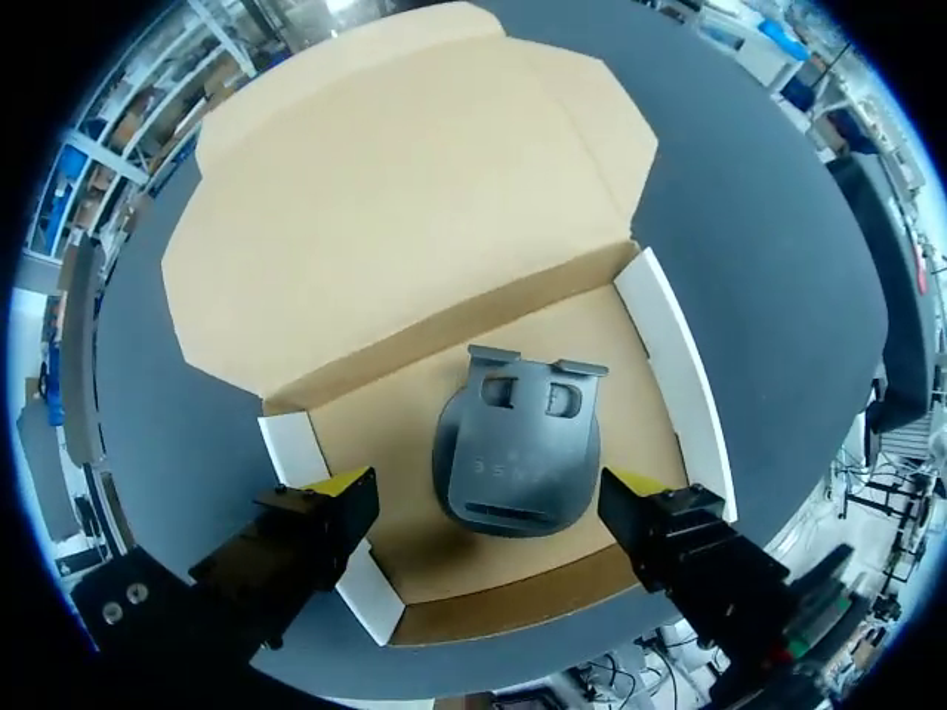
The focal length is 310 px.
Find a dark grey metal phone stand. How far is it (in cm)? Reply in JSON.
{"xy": [518, 444], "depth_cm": 13.2}
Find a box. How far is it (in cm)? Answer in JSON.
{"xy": [489, 221], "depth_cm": 11.9}
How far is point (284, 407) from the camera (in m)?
0.145
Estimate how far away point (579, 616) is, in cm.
14.6
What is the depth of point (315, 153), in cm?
15.2
